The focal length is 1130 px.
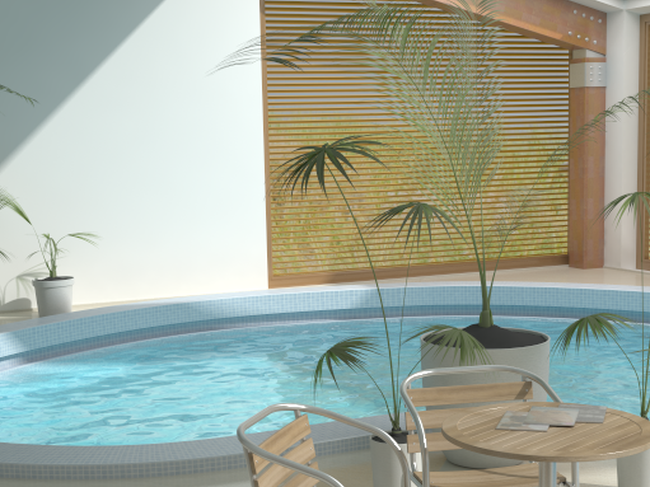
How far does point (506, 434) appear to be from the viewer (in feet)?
12.0

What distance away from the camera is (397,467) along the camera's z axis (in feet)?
16.4

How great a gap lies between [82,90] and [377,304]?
12.4 ft

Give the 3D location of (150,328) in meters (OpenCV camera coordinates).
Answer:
(-1.74, 0.85, 11.17)

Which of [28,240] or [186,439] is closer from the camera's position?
[186,439]

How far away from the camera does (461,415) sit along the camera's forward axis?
391 centimetres

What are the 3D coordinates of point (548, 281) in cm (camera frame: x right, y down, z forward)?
(252, 44, 1279)

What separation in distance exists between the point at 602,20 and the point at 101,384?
7.85 meters

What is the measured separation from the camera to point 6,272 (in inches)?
447

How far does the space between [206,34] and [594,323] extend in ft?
25.3

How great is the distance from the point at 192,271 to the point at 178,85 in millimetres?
1978

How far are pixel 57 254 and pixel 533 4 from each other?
6.28m

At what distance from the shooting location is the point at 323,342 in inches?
422

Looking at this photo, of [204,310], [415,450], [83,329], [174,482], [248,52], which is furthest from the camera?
[248,52]

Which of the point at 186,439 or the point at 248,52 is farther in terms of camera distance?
the point at 248,52

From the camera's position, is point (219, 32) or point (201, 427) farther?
point (219, 32)

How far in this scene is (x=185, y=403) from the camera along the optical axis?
8.35 m

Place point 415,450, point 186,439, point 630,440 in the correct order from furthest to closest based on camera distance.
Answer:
point 186,439 → point 415,450 → point 630,440

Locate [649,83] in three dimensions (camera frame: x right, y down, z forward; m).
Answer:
(3.81, -1.88, 13.46)

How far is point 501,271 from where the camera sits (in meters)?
13.7

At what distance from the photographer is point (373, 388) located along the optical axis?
8.73 m

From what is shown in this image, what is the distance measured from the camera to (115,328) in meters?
10.8

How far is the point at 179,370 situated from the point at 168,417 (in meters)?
1.64
